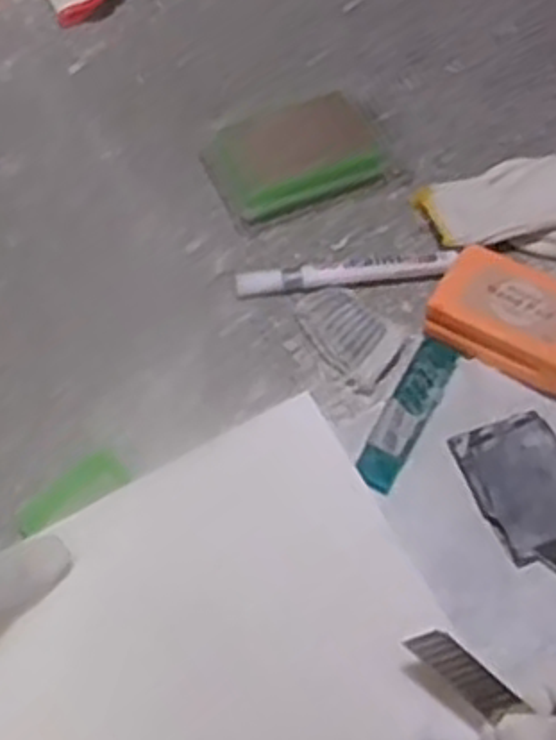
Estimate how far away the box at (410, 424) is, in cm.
62.9
